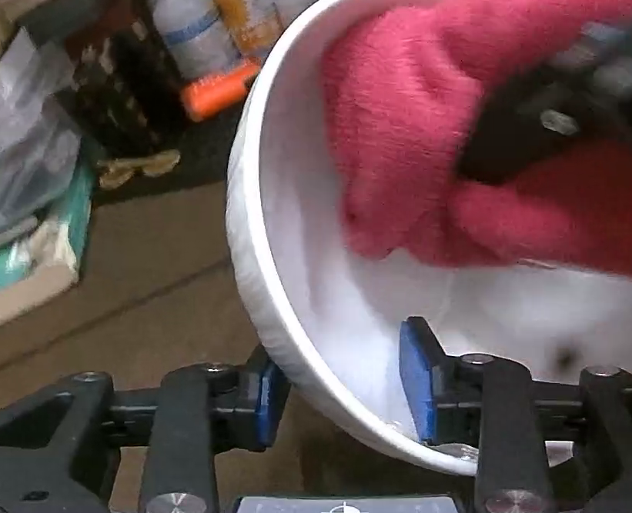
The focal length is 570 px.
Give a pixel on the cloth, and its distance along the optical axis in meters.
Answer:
(412, 113), 0.133 meters

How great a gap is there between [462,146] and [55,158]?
24.0 centimetres

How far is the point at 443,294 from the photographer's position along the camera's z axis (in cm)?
17.3

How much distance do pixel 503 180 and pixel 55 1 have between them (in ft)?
1.05

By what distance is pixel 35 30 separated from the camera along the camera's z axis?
0.32 meters

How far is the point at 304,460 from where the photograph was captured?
176 millimetres

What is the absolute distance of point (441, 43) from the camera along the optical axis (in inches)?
5.17

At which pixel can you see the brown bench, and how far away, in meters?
[151, 298], 0.257 meters

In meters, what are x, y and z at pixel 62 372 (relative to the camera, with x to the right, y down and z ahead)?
(-0.115, 0.055, 0.242)

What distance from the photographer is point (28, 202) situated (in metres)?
0.29

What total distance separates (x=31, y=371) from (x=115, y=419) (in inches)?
7.36

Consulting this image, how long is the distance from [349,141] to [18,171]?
0.22 m

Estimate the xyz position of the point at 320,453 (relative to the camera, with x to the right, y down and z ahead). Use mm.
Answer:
(1, 63, 177)

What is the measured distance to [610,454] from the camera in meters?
0.07

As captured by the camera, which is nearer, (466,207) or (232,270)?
(466,207)

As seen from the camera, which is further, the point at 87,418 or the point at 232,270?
the point at 232,270

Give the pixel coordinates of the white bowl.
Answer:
(282, 221)

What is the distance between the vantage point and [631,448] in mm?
68

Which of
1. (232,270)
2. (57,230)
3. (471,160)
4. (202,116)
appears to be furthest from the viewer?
(202,116)

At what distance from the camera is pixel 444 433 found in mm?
103
